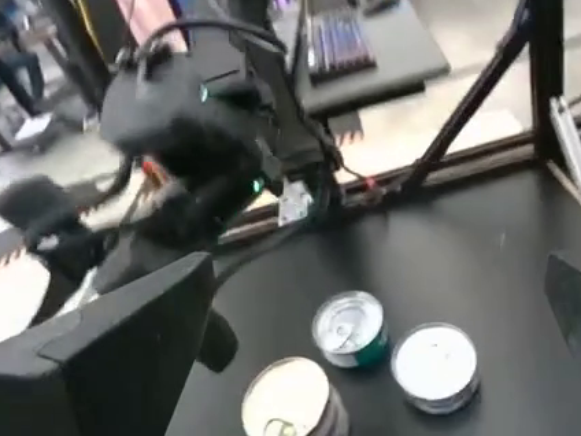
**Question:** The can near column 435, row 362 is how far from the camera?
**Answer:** 44.8 centimetres

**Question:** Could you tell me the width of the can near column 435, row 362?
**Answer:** 8.3 centimetres

